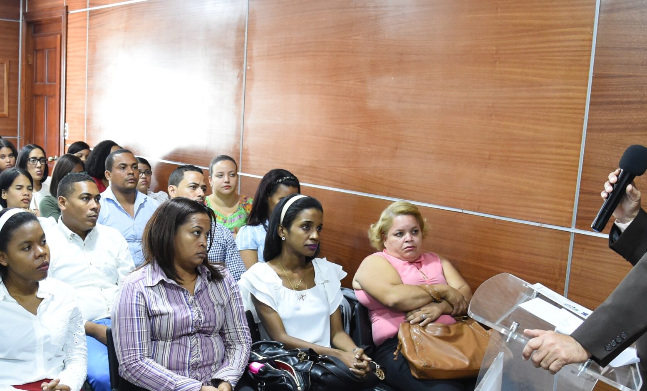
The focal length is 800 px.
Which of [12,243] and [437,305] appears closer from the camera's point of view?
[12,243]

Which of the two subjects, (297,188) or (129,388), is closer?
(129,388)

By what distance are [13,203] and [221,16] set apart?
2256 mm

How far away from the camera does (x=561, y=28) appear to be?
3.72 m

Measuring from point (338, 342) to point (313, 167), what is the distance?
1690mm

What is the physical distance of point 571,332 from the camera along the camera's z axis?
232cm

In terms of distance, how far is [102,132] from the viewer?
26.0 ft

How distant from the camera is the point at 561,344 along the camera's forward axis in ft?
7.17

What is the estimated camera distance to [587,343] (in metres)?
2.18

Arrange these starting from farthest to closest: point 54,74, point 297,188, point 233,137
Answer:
point 54,74
point 233,137
point 297,188

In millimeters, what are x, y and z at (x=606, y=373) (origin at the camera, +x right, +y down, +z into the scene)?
(824, 523, 2377)

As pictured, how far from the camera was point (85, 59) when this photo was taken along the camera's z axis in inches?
323

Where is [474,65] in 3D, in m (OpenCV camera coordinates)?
(0.75, -0.65, 4.12)

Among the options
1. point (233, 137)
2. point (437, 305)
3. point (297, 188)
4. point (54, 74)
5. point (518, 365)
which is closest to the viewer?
point (518, 365)

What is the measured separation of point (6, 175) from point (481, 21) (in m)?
2.84

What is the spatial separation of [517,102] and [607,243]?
82cm

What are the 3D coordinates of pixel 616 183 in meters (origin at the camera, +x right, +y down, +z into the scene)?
(0.90, -0.03, 2.55)

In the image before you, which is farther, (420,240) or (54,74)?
(54,74)

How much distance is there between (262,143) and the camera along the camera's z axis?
564 centimetres

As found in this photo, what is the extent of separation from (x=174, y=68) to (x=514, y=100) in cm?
355

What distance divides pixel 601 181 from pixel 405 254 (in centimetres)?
96

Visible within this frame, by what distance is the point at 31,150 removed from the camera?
247 inches

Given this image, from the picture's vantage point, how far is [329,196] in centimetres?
503
